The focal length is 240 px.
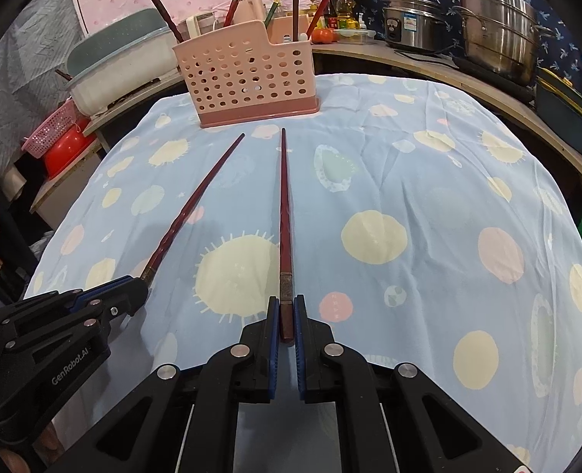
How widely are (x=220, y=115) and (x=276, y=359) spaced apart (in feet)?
1.12

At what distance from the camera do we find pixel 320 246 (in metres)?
0.16

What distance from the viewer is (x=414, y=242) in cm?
14.7

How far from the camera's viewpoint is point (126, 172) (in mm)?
285

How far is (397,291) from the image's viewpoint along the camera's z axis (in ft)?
0.42

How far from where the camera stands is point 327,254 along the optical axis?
152mm

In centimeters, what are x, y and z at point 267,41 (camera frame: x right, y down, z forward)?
(-2.7, -23.9, 21.8)

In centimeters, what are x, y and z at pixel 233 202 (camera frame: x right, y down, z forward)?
(-4.9, -2.9, 19.8)

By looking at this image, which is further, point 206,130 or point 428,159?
point 206,130

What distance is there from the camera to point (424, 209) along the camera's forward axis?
6.40 inches

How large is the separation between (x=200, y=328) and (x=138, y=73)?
0.81 meters

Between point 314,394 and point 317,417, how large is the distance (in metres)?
0.05

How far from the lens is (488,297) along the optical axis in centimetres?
11.1

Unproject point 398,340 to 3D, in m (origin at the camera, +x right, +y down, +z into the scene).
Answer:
(0.058, 0.055, 0.110)

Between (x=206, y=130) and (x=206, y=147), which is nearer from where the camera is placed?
(x=206, y=147)

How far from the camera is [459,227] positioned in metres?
0.15

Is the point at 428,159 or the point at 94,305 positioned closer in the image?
the point at 94,305

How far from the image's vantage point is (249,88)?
0.901 feet

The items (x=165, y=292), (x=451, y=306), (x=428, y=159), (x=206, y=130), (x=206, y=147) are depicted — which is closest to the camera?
(x=451, y=306)

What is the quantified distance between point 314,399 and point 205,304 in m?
0.10

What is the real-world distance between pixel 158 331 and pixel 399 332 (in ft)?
0.48

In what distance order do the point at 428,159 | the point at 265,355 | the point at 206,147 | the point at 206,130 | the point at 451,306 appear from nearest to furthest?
the point at 265,355 < the point at 451,306 < the point at 428,159 < the point at 206,147 < the point at 206,130

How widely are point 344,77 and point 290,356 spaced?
46.0 cm
